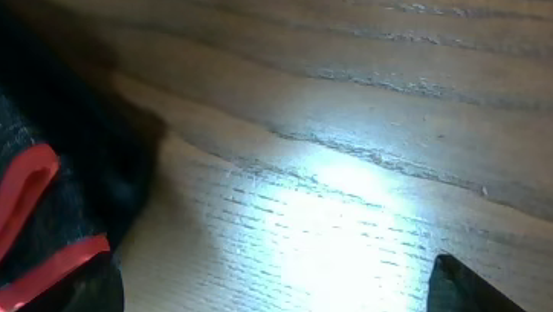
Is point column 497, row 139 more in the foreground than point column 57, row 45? Yep.
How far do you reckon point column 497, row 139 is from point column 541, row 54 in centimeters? 3.1
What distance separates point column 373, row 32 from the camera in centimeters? 16.5
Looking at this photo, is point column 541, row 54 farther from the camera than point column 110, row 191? Nope.
